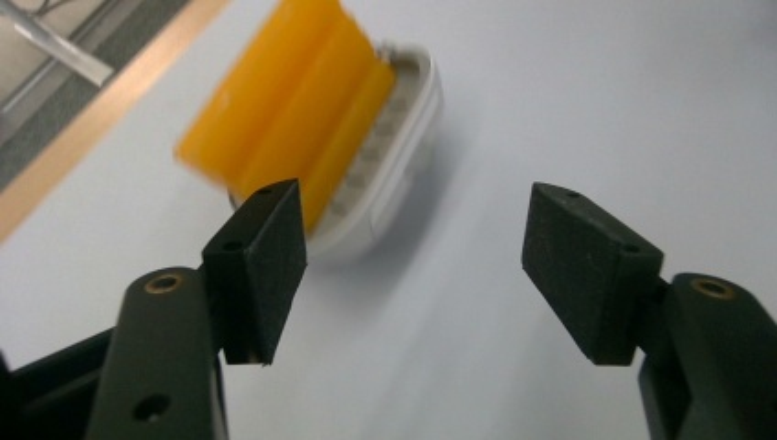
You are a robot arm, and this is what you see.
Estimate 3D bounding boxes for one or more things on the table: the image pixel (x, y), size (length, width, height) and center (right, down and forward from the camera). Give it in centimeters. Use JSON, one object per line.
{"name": "white plastic dish", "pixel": [396, 149], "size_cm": [12.6, 4.3, 4.7], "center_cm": [-0.1, -2.9, 22.2]}

